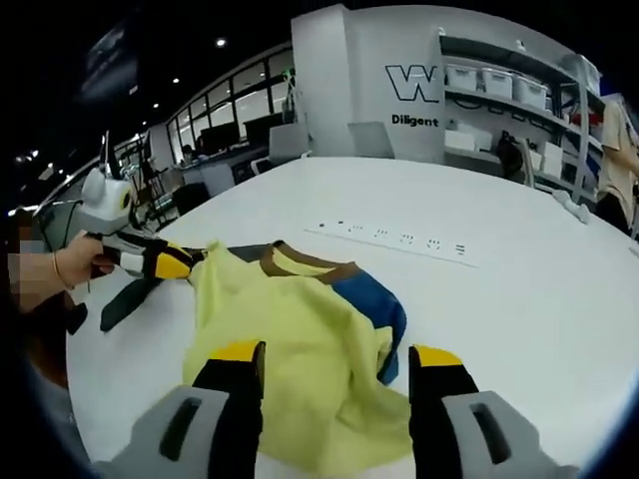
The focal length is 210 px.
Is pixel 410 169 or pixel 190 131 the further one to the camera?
pixel 190 131

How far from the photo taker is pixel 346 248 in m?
0.301

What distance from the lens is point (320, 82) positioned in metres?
1.793

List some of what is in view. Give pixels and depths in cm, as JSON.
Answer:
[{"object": "yellow cloth", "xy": [290, 340], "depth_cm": 16.6}]

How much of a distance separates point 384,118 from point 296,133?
3.338 feet

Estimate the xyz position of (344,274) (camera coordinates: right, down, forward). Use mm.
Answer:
(15, 29, 246)

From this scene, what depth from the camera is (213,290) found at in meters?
0.224

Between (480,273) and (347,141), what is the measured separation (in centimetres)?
221.1

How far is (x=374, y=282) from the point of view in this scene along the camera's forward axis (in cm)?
23.4

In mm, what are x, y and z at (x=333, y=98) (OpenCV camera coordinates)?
(21, -1654, 1861)

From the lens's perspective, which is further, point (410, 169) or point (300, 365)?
point (410, 169)

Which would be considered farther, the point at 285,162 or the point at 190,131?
the point at 190,131

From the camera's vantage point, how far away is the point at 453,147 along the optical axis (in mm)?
1393

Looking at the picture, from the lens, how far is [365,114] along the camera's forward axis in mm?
2044

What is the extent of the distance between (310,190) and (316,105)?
81.38 inches

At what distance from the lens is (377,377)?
142 mm

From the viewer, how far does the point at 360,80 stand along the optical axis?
71.54 inches

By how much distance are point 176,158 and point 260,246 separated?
643.9 centimetres
